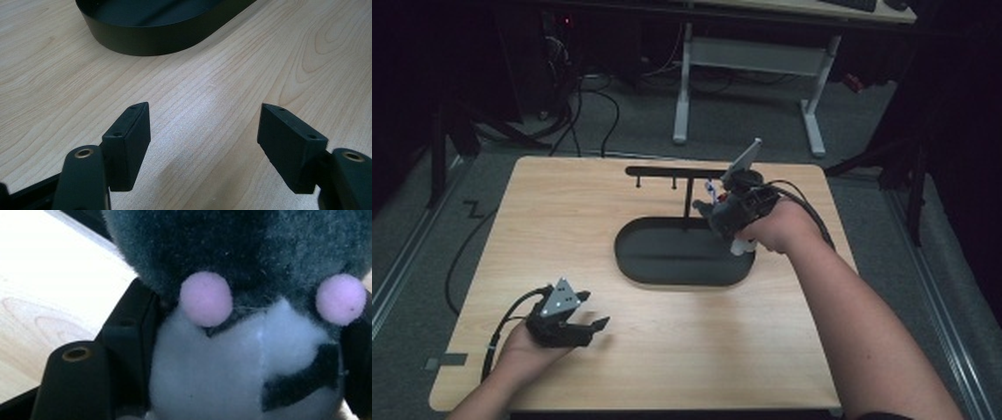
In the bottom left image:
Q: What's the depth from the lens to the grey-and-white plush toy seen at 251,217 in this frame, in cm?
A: 5.3 cm from the camera.
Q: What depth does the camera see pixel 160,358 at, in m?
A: That's 0.077 m.
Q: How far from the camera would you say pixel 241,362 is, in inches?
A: 2.4 in, roughly.
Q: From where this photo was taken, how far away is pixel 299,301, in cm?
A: The depth is 5.9 cm.
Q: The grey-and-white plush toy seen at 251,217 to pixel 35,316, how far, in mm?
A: Close to 253 mm.
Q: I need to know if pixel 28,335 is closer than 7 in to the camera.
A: Nope.
